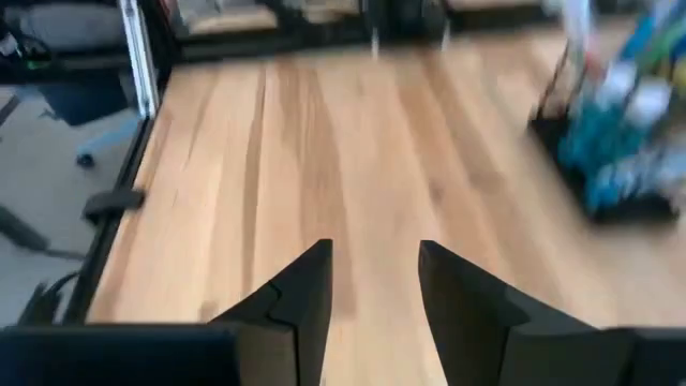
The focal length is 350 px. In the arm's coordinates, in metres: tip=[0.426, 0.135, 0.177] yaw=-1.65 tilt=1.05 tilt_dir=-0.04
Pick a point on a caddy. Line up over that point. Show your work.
Caddy: at (616, 139)
Going straight down, the gripper lands at: (373, 382)
Error right in the picture ≈ 0.222 m
Error up in the picture ≈ 0.175 m
Picture right, in the arm's axes = (cos(yaw), sin(yaw)) = (cos(-1.65), sin(-1.65)) = (-0.079, -0.997)
Picture up, in the arm's axes = (-sin(yaw), cos(yaw)) = (0.997, -0.079)
Move = error right × picture right + error up × picture up = 0.222 × (-0.079, -0.997) + 0.175 × (0.997, -0.079) = (0.157, -0.235) m
Target = tip + move = (0.426, 0.135) + (0.157, -0.235) = (0.583, -0.100) m
Length of the move = √(0.157² + (-0.235)²) = 0.283 m
Lined up before moving (within 0.02 m)? 0.283 ≥ 0.02, so no
